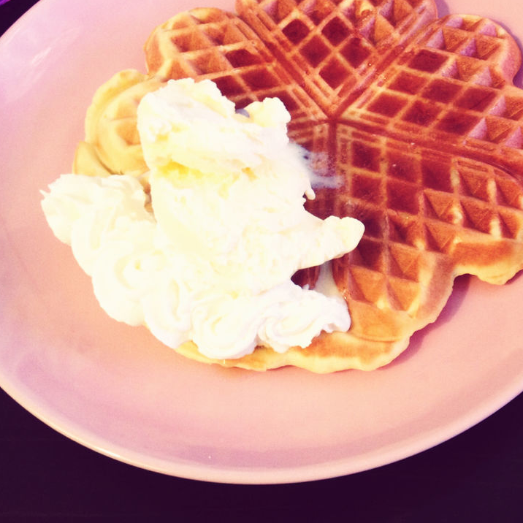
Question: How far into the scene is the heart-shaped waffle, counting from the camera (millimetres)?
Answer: 456 mm

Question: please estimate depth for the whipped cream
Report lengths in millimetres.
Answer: 379 mm

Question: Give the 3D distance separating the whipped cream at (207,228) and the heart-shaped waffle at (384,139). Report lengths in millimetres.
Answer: 105 mm

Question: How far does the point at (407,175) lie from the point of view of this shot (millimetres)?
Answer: 445 mm

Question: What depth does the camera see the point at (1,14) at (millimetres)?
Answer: 511 mm

